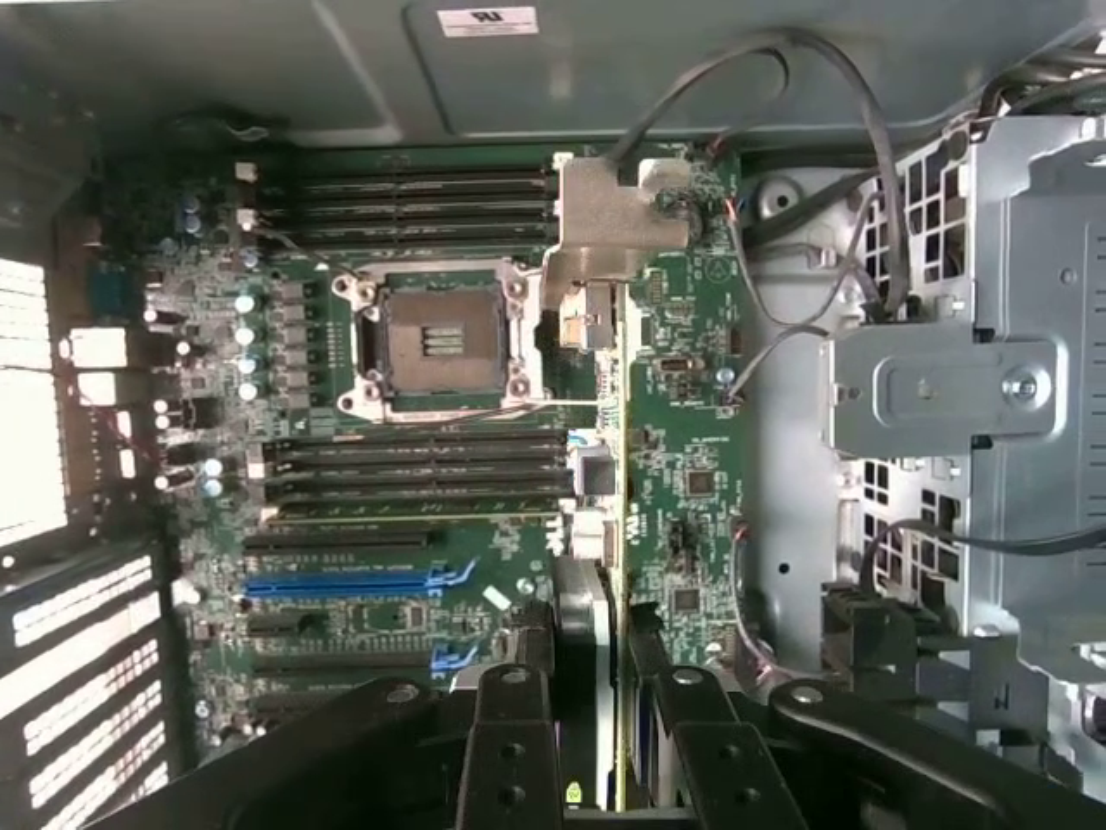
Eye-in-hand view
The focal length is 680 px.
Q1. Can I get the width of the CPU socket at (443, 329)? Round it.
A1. About 9 cm

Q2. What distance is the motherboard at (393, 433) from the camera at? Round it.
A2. About 33 cm

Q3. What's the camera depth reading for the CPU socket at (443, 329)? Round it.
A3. About 32 cm

